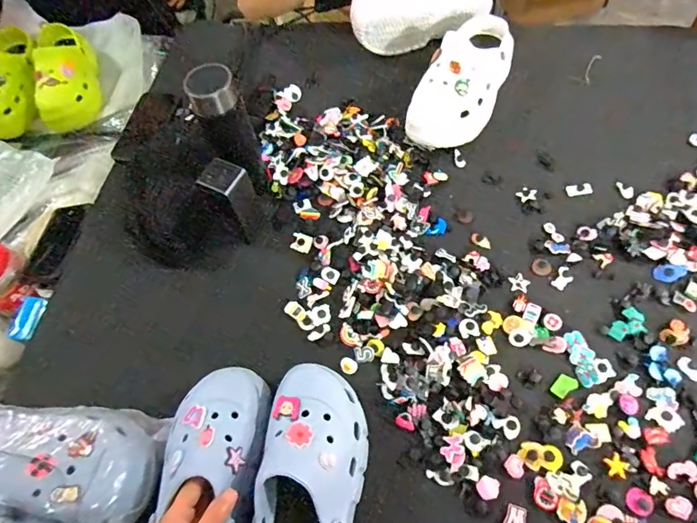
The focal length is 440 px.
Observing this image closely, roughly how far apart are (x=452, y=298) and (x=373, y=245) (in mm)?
134

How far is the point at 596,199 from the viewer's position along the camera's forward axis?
0.66 metres

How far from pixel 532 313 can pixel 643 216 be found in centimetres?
22.2

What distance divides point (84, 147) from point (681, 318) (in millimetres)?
1021

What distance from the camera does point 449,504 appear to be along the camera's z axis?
0.49m

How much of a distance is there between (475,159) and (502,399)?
1.212ft

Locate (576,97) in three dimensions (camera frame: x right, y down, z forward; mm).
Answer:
(386, -278, 765)

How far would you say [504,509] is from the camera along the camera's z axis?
48.2 cm

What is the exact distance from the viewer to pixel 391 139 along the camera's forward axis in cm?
72.1

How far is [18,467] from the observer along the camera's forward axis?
43.5cm

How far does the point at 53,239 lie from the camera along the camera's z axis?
691mm

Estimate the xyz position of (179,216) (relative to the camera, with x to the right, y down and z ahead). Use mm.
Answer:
(-255, -68, 662)

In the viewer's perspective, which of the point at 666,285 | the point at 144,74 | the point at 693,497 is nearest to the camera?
the point at 693,497

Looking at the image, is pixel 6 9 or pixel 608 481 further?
pixel 6 9

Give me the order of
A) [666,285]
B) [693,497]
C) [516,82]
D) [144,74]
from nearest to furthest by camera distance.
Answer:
[693,497] < [666,285] < [516,82] < [144,74]

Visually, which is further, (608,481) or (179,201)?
(179,201)

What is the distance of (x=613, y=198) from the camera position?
0.65 meters

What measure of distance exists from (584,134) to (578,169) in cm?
7.5

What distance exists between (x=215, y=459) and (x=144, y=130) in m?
0.51

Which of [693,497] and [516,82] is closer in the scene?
[693,497]

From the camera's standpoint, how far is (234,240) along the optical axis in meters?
0.67

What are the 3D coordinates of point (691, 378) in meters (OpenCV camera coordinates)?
(0.404, 0.137, 0.532)

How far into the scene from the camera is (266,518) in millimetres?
436
